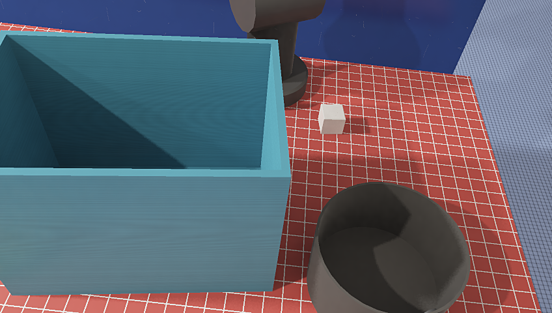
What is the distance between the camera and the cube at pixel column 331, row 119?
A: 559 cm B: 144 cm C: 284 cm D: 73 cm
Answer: D: 73 cm
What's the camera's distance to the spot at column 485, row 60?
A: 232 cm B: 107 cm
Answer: A: 232 cm
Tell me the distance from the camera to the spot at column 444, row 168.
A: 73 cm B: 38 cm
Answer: A: 73 cm
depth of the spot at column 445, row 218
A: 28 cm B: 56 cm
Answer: B: 56 cm
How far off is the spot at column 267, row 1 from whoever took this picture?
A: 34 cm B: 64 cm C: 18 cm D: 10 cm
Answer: B: 64 cm
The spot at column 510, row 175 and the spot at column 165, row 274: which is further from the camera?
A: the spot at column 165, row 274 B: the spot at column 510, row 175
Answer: B: the spot at column 510, row 175
